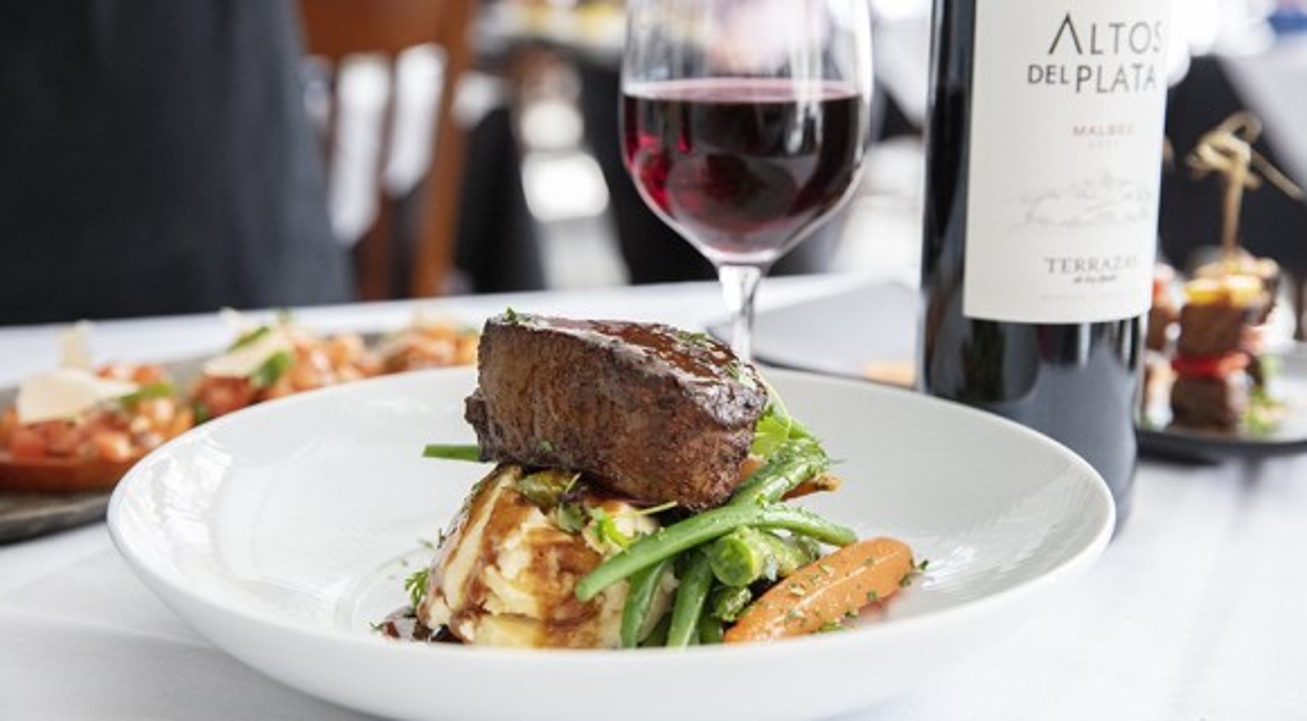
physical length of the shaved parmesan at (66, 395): 0.042 metres.
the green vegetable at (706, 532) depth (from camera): 0.587 metres.
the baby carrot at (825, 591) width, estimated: 0.017 metres.
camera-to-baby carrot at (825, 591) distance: 0.598 metres.
